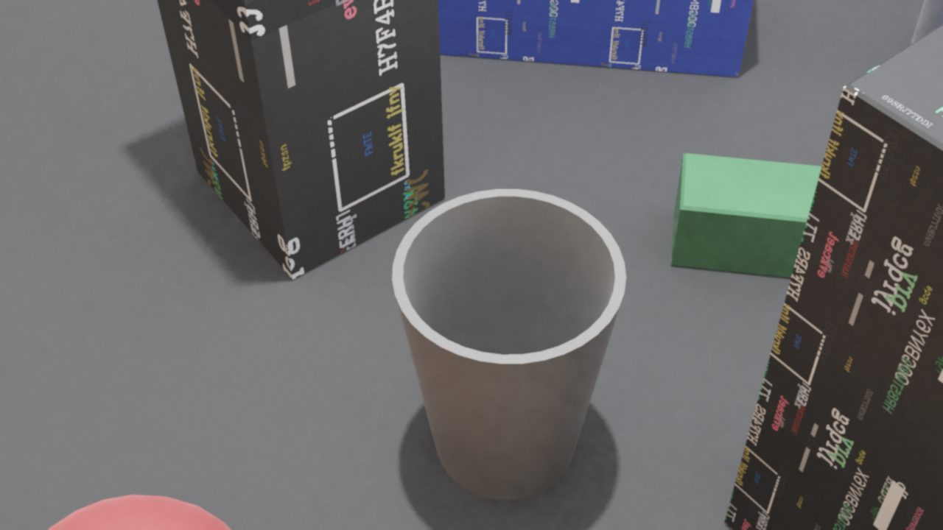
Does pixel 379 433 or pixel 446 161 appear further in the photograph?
pixel 446 161

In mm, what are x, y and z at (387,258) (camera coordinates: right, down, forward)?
(-32, -3, 470)

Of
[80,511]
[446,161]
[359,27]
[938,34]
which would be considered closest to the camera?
[938,34]

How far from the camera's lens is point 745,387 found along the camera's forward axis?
429 millimetres

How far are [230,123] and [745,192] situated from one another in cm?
18.3

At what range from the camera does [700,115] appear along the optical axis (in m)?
0.522

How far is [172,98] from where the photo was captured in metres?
0.532

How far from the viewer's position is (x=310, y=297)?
0.458 metres

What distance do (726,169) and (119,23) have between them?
28.4 cm

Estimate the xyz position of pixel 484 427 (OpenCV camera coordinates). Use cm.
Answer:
(0.4, 4.7, 36.2)

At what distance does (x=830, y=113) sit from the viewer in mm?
522

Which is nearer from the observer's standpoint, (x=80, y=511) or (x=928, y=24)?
(x=80, y=511)

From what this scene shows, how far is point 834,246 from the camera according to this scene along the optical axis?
289 mm

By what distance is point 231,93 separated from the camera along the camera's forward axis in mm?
420

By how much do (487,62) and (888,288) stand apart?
29.4 cm

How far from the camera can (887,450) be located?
12.21 inches

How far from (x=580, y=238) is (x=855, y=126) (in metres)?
0.119

